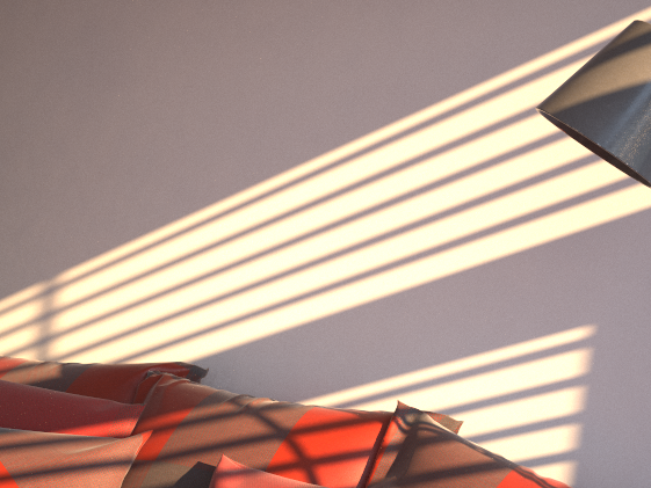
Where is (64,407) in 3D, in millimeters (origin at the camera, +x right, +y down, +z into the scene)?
(-554, 345, 2129)

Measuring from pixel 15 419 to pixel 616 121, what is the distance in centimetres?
139

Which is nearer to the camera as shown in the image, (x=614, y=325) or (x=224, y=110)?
(x=614, y=325)

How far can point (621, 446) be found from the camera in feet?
6.12

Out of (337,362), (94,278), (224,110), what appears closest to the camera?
(337,362)

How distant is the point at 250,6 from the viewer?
2.53 metres

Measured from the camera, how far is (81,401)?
2143 millimetres

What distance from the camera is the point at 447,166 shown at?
215 centimetres

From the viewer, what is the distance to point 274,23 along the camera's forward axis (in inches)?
97.6

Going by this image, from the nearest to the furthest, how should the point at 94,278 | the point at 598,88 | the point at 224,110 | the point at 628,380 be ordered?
1. the point at 598,88
2. the point at 628,380
3. the point at 224,110
4. the point at 94,278

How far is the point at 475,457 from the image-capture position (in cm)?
177

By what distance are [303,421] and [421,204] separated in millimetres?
531

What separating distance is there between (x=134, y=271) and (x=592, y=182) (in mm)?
1227

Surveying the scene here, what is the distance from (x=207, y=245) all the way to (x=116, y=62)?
24.5 inches

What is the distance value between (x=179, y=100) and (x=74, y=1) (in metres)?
0.54

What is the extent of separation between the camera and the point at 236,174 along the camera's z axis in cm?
250

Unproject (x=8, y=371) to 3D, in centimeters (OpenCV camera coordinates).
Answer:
(-79, 32, 250)

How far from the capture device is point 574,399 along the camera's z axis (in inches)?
75.9

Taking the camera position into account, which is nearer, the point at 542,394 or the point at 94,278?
the point at 542,394

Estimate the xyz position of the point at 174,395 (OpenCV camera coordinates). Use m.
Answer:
(-0.32, 0.32, 2.16)

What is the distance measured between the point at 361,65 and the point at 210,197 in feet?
1.65

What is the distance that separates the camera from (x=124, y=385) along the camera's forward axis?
2.32 m

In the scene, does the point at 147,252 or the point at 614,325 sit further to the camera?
the point at 147,252
